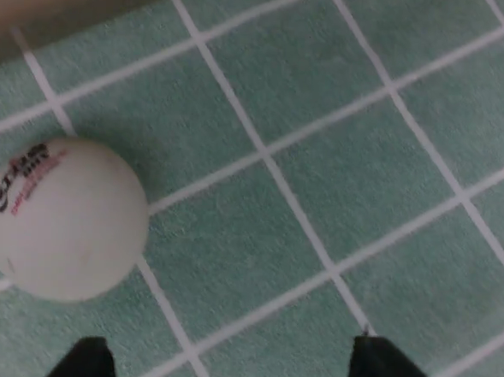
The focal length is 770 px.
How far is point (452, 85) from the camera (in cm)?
25.0
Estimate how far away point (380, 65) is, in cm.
24.7
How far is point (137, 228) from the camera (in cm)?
18.9
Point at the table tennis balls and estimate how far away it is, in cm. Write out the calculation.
Position in the image: (64, 220)
Edges: (30, 148), (102, 293)
Apparent size = √((102 - 30)² + (293 - 148)²) = 162 px
True size ≈ 4.0 cm
Distance from the camera = focal length · true size / apparent size = 770 · 4.0 / 162 = 19.0 cm
